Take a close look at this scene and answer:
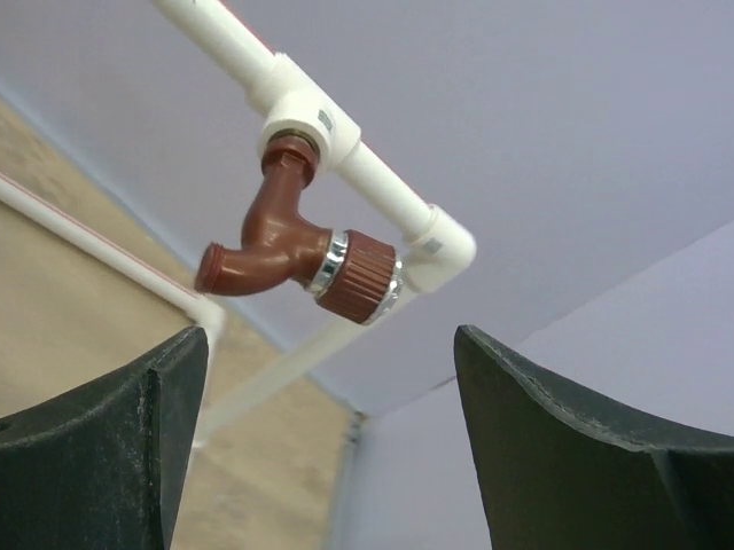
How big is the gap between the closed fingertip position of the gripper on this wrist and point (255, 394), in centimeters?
31.5

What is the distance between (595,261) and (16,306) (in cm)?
67.4

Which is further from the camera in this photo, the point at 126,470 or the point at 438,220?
the point at 438,220

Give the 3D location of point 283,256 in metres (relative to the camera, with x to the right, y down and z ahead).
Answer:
(-0.035, -0.008, 0.204)

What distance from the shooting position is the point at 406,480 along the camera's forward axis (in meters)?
0.68

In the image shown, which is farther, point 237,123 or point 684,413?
point 237,123

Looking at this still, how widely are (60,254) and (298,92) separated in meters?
0.43

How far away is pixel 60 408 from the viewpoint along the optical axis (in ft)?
0.27

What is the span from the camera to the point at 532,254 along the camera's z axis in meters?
0.67

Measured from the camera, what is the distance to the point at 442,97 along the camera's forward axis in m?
0.58

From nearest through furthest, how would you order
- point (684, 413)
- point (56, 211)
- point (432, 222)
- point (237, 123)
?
point (432, 222), point (684, 413), point (56, 211), point (237, 123)

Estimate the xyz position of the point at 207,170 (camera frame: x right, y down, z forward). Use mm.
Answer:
(-212, -138, 648)

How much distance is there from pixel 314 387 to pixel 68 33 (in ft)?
1.88

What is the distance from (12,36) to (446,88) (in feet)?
1.75

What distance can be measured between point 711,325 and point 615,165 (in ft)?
0.67

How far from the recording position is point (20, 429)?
0.230 feet

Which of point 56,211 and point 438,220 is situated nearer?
point 438,220

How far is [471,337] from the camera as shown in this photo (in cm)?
13.5

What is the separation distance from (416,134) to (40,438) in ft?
1.90

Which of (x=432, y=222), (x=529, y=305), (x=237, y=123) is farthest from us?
(x=529, y=305)

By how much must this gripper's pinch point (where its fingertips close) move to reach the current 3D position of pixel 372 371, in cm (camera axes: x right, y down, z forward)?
(1.8, 13.7, 64.7)

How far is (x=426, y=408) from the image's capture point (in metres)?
0.77

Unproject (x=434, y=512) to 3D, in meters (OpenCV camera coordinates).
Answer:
(0.081, 0.290, 0.605)

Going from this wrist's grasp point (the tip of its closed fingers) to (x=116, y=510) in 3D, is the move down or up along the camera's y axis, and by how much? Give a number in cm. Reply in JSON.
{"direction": "down", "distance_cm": 2.4}

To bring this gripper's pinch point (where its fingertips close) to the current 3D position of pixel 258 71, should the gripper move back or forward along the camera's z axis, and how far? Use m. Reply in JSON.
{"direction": "forward", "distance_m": 0.106}

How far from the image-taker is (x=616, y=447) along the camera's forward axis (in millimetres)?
66

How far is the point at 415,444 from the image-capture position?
72.7 cm
